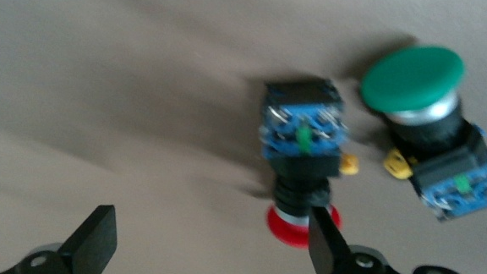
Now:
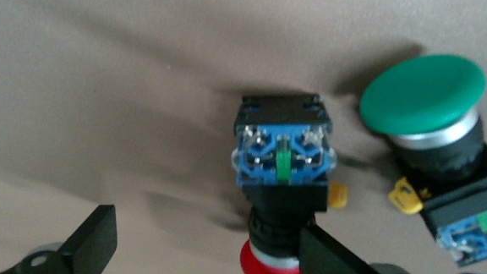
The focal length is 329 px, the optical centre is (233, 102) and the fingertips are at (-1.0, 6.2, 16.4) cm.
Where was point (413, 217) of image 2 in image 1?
[404, 181]
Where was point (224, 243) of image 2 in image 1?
[251, 208]
